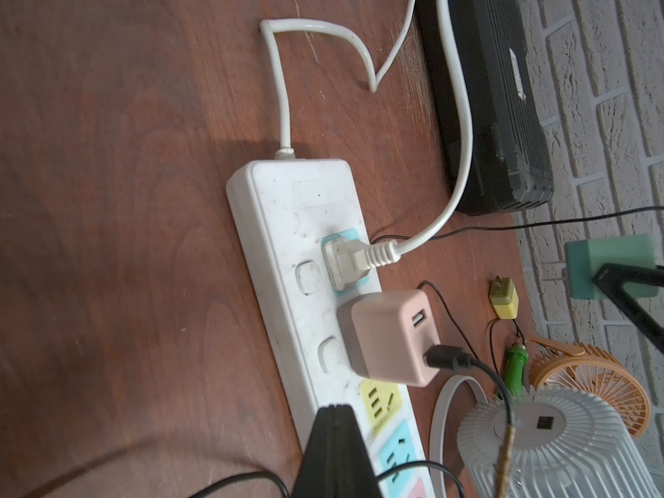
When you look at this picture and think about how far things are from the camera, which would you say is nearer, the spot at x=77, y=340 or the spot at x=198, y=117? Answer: spot at x=77, y=340
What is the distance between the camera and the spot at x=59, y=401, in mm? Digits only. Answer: 99
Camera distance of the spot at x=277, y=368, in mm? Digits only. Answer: 156
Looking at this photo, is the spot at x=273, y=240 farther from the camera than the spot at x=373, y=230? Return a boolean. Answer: false
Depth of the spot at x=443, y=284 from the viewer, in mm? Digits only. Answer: 300
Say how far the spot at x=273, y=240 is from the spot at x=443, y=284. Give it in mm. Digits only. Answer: 224
